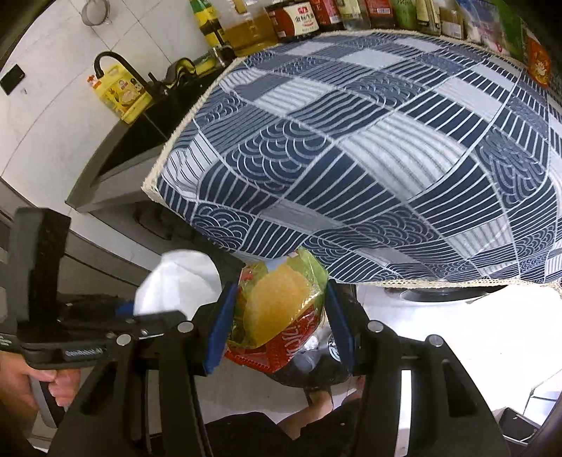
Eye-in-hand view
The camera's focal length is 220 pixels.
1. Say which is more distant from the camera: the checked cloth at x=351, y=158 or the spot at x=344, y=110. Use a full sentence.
Between the checked cloth at x=351, y=158 and the spot at x=344, y=110, the greater distance from the camera belongs to the spot at x=344, y=110.
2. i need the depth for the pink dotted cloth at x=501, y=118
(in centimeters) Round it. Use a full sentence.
I don't see any pink dotted cloth in this image.
